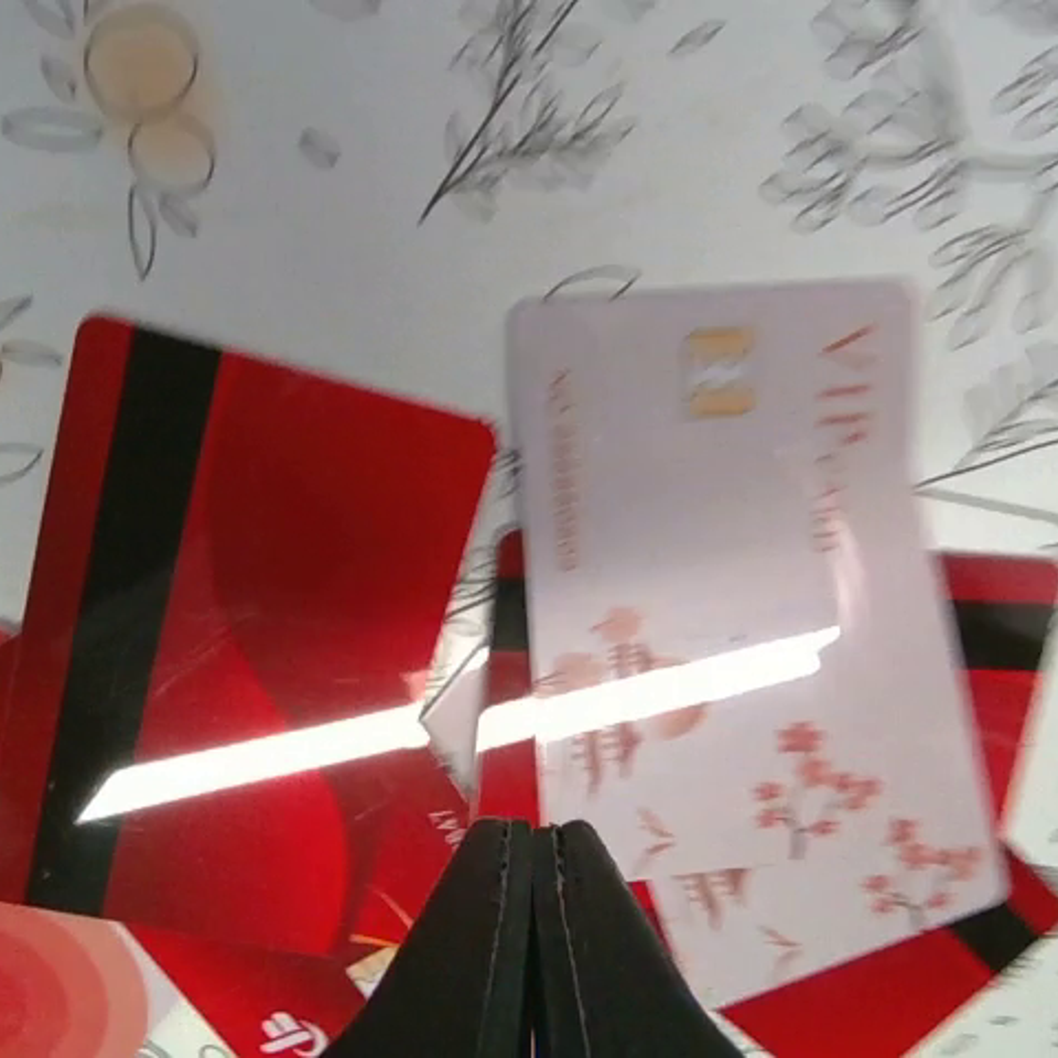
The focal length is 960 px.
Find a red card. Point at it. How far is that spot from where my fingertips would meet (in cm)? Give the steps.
Where the fingertips would meet: pixel (536, 871), depth: about 9.5 cm
Red card: pixel (263, 494), depth: about 12.5 cm
Forward = object depth - fingertip depth = 12.5 - 9.5 = 3.0 cm
Right of the fingertips: about -3.5 cm
Down from the fingertips: about -3.9 cm
Straight-line distance = sqrt(forward^2 + right^2 + down^2) = sqrt(3.0^2 + (-3.5)^2 + (-3.9)^2) = 6.0 cm
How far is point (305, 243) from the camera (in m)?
0.117
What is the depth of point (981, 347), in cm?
12.9
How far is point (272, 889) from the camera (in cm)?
14.2
